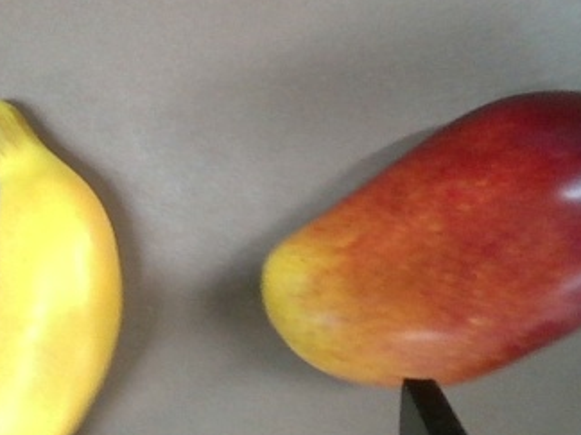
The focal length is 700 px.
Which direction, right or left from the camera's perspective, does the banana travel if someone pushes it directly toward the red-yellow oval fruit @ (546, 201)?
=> right
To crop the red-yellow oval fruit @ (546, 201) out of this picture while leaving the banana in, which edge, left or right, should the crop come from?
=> right
